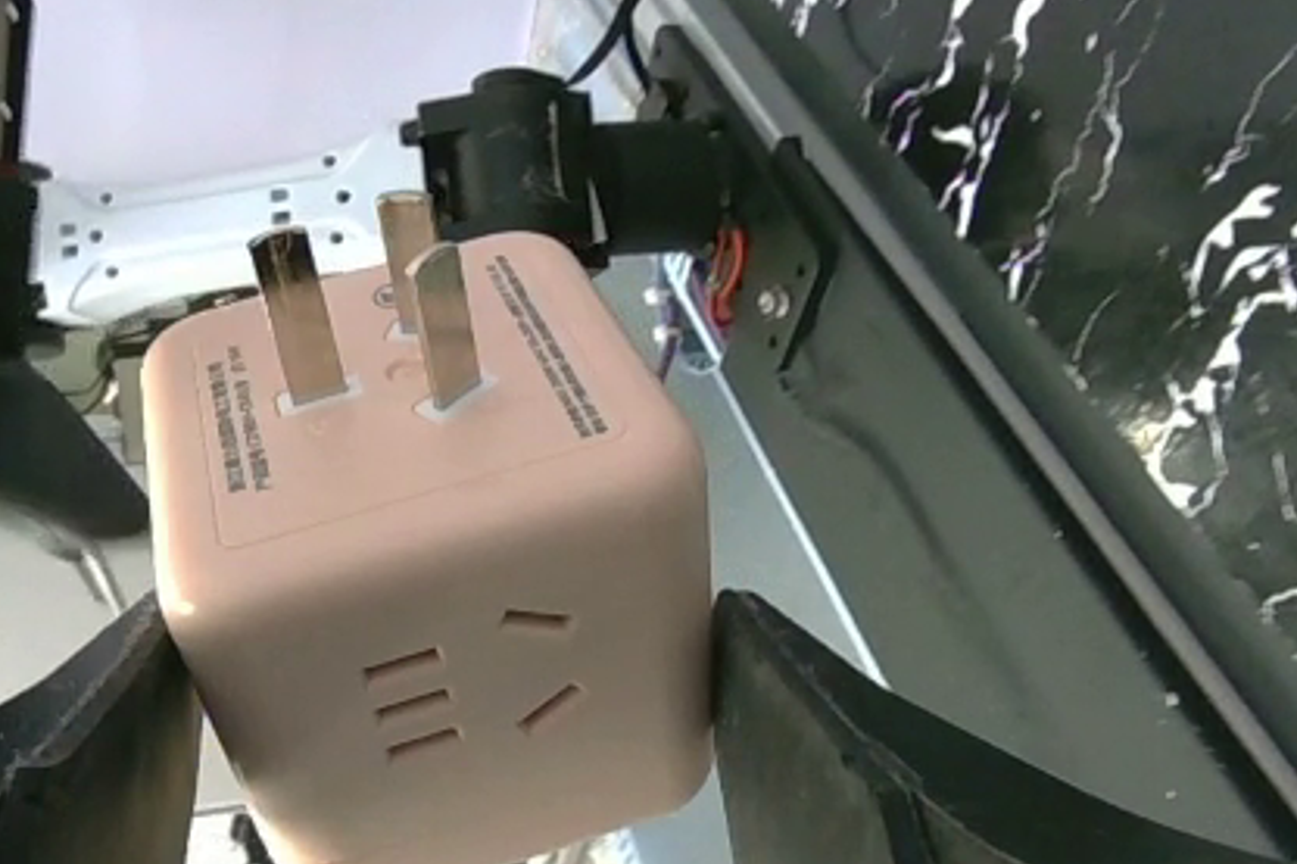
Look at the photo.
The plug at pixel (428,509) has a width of 5 cm.
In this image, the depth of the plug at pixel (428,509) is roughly 12 cm.
